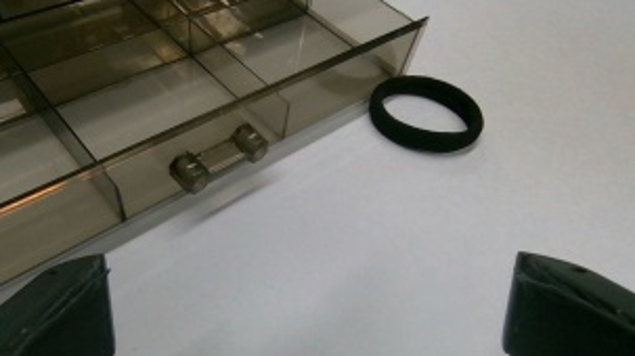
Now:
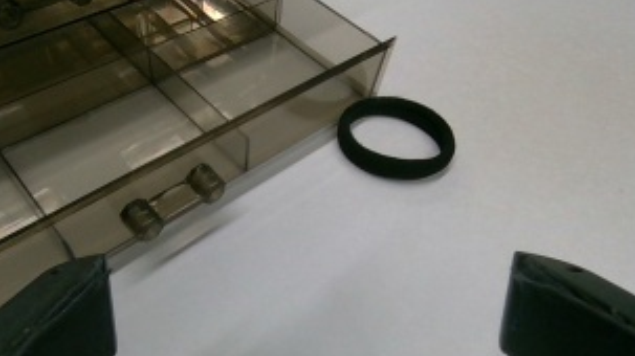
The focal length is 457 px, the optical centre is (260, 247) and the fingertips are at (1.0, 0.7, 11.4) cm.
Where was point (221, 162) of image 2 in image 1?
[260, 127]
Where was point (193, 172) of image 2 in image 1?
[238, 131]
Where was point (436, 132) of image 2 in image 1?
[463, 111]
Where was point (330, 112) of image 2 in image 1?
[361, 88]
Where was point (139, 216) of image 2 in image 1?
[188, 168]
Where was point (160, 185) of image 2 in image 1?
[206, 141]
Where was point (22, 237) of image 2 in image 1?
[73, 181]
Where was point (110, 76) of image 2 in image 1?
[152, 44]
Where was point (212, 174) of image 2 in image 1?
[256, 134]
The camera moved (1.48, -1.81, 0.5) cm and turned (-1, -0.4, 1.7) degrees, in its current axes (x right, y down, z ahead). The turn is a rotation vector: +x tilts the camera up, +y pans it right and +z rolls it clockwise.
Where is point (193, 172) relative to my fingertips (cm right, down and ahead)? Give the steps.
In image 1: (238, 131)
Lens distortion: small
With the camera's turn undone = (238, 131) rotated by (1, 0.4, -1.7) degrees = (238, 123)
Parallax in y = 123 - 172 = -49 px
Pixels from centre = 123 - 247 = -124 px
Depth = (focal length * move down - pixels from centre * move ahead) / parallax = (457 * (-1.81) - (-124) * 0.5) / (-49) = (-827.17 - (-62)) / (-49) = -765.17 / (-49) = 15.6 cm
Right of the camera = (x - centre x) * depth / focal length = (193 - 260) * 15.6 / 457 = -2.3 cm
Down from the camera = (y - centre y) * depth / focal length = (172 - 247) * 15.6 / 457 = -2.6 cm
Offset = (right, down, depth) - fingertips = (-2.3, -2.6, 15.6) - (1.0, 0.7, 11.4) = (-3.3, -3.3, 4.2) cm
Between the fingers? no
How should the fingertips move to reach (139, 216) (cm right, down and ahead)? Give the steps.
In image 1: (188, 168)
Lens distortion: small
With the camera's turn undone = (188, 168) rotated by (1, 0.4, -1.7) degrees = (189, 162)
Parallax in y = 162 - 216 = -54 px
Pixels from centre = 162 - 247 = -85 px
Depth = (focal length * move down - pixels from centre * move ahead) / parallax = (457 * (-1.81) - (-85) * 0.5) / (-54) = (-827.17 - (-42.5)) / (-54) = -784.67 / (-54) = 14.5 cm
Right of the camera = (x - centre x) * depth / focal length = (139 - 260) * 14.5 / 457 = -3.8 cm
Down from the camera = (y - centre y) * depth / focal length = (216 - 247) * 14.5 / 457 = -1.0 cm
Offset = (right, down, depth) - fingertips = (-3.8, -1.0, 14.5) - (1.0, 0.7, 11.4) = (-4.8, -1.7, 3.1) cm
Between the fingers? no
